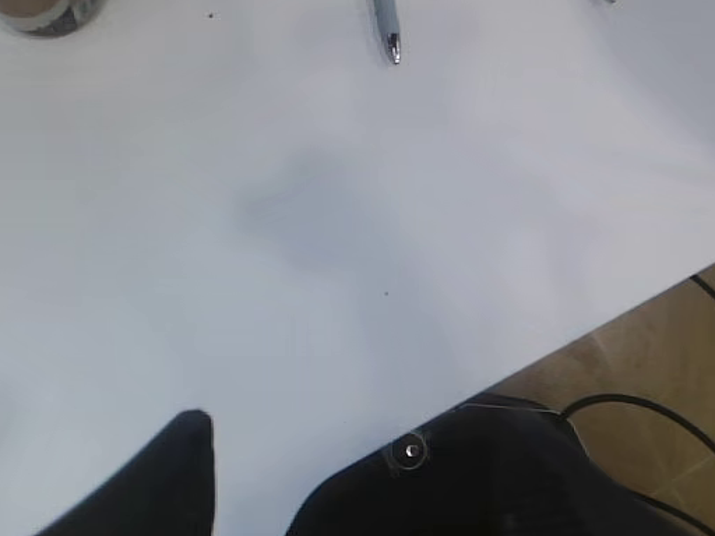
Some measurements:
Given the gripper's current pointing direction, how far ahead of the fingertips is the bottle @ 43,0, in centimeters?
To be level with the bottle @ 43,0, the gripper must still advance 24.5 cm.

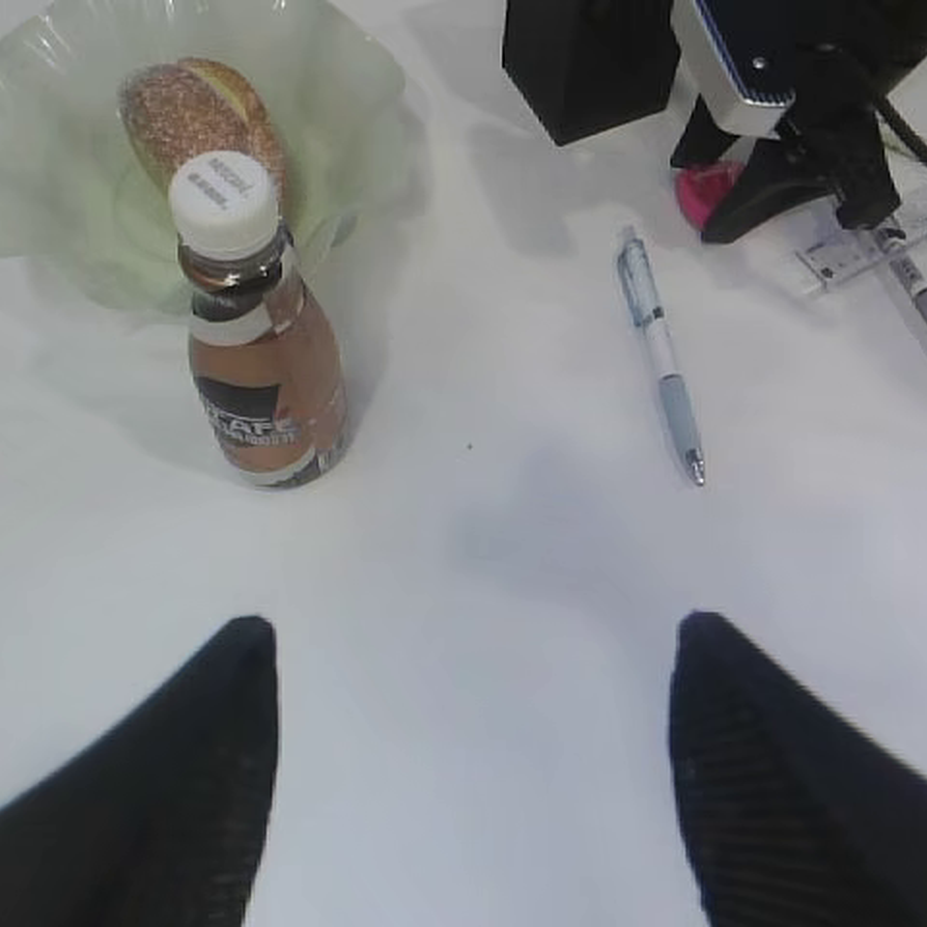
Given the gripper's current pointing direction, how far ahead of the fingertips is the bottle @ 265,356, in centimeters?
To be level with the bottle @ 265,356, the gripper must still advance 22.5 cm.

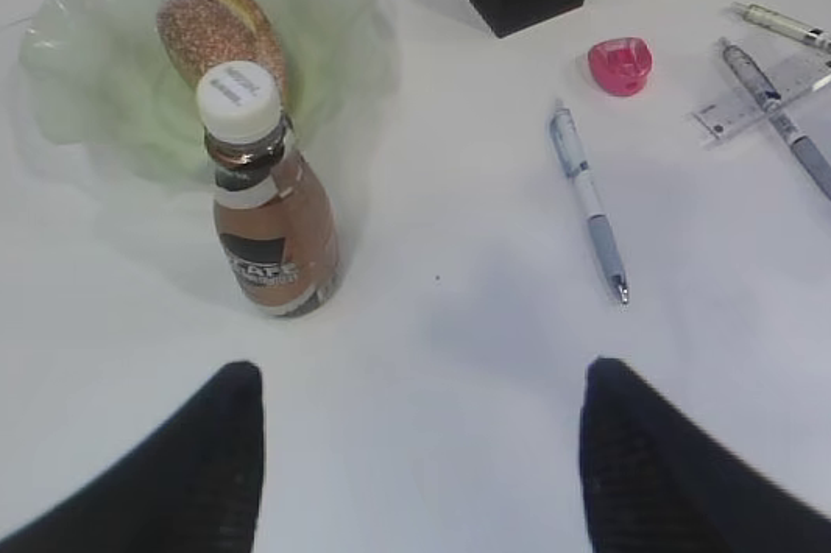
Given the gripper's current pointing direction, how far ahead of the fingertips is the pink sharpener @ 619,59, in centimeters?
To be level with the pink sharpener @ 619,59, the gripper must still advance 41.0 cm.

